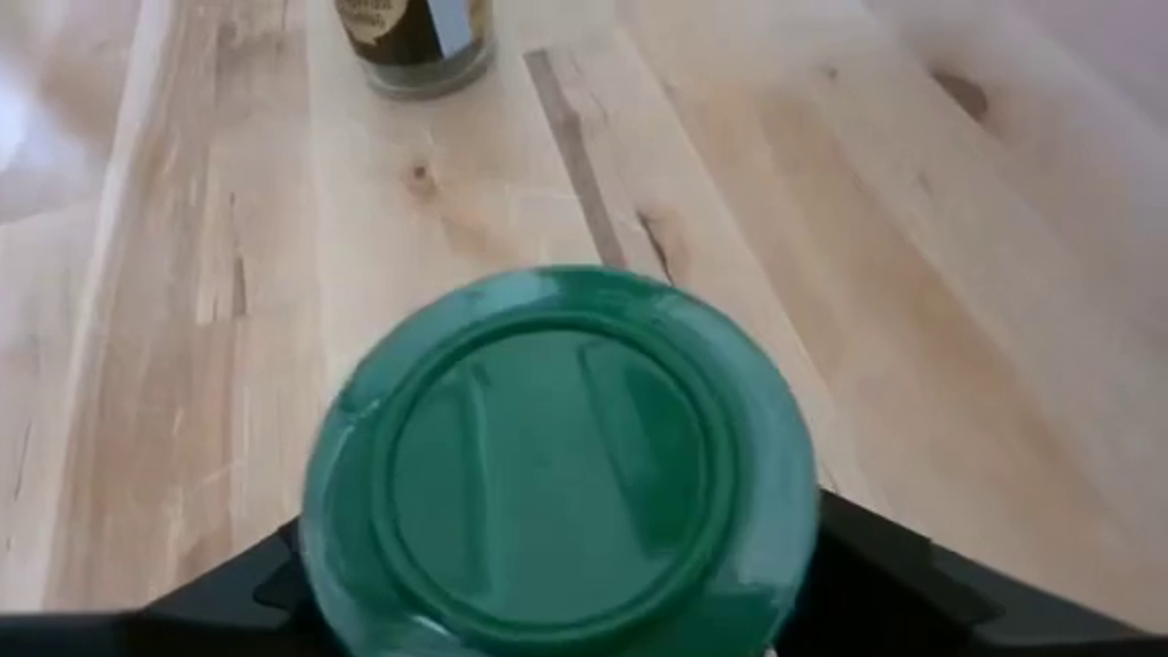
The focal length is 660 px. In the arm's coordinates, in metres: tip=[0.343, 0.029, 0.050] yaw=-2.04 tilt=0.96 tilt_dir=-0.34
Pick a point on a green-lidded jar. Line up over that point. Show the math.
Green-lidded jar: at (556, 524)
Spot straight below the gripper: (586, 482)
Offset right in the image ≈ 0.001 m
Offset up in the image ≈ -0.021 m
Image right, in the arm's axes = (cos(yaw), sin(yaw)) = (cos(-2.04), sin(-2.04)) = (-0.452, -0.892)
Image up, in the arm's axes = (-sin(yaw), cos(yaw)) = (0.892, -0.452)
Move = offset right × image right + offset up × image up = 0.001 × (-0.452, -0.892) + (-0.021) × (0.892, -0.452) = (-0.019, 0.009) m
New position = tip + move = (0.343, 0.029) + (-0.019, 0.009) = (0.324, 0.038) m
Length of the move = √((-0.019)² + 0.009²) = 0.021 m
Lined up before the move (within 0.02 m)? 0.021 ≥ 0.02, so no
